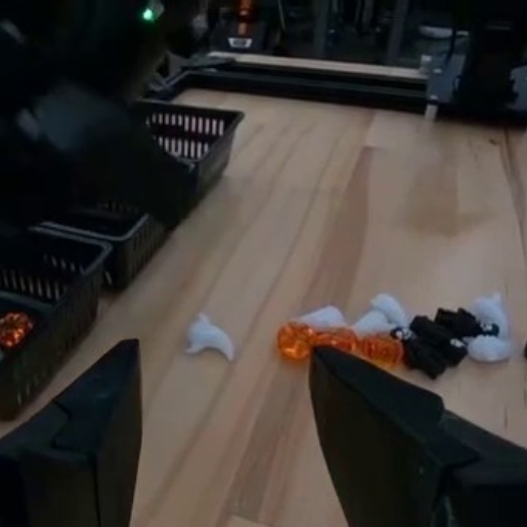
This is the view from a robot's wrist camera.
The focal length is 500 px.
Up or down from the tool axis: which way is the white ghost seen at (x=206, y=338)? down
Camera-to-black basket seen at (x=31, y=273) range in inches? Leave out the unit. 12.7
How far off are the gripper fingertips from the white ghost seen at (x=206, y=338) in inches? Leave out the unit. 7.1
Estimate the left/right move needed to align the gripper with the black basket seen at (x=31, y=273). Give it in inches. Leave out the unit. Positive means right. -4.8
